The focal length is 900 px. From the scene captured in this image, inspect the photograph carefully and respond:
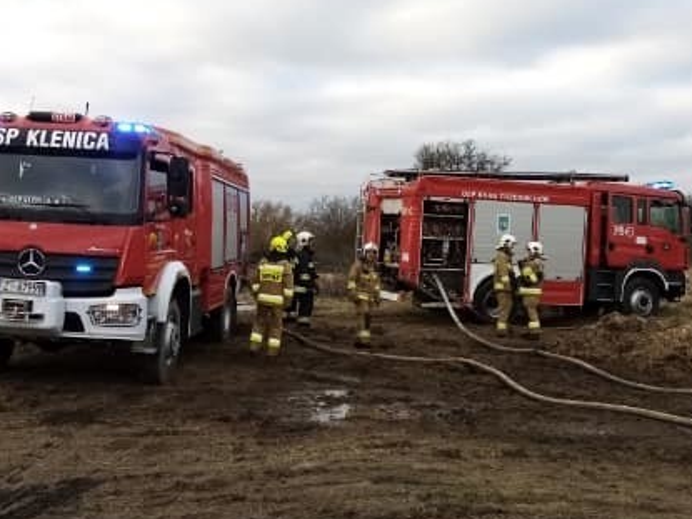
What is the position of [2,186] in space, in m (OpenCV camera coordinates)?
(-3.35, -0.72, 8.68)

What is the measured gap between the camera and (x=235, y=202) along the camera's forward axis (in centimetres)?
1366

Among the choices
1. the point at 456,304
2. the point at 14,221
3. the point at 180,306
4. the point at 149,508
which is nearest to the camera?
the point at 149,508

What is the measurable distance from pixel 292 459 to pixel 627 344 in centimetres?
764

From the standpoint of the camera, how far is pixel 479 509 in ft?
17.3

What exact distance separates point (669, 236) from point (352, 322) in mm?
6463

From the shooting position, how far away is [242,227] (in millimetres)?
14472

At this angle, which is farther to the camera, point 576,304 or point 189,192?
point 576,304

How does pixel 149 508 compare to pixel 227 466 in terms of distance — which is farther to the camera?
pixel 227 466

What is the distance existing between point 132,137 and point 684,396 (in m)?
6.41

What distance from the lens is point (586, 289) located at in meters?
17.5

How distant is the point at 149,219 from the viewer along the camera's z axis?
28.7 ft

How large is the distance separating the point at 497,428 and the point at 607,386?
115 inches

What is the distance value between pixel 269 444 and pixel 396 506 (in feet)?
6.22

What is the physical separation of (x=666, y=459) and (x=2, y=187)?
642 cm

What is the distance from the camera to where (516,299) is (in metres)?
17.0

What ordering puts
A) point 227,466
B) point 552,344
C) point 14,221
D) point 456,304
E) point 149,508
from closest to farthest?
point 149,508
point 227,466
point 14,221
point 552,344
point 456,304

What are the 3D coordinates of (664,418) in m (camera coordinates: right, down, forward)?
(2.87, 1.43, 8.26)

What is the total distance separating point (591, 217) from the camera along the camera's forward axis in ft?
56.7

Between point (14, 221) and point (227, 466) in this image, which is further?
point (14, 221)

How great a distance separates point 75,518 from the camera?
513cm

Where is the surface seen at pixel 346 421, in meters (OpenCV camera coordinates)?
(0.00, 1.43, 7.98)

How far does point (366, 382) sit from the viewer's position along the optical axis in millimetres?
10147
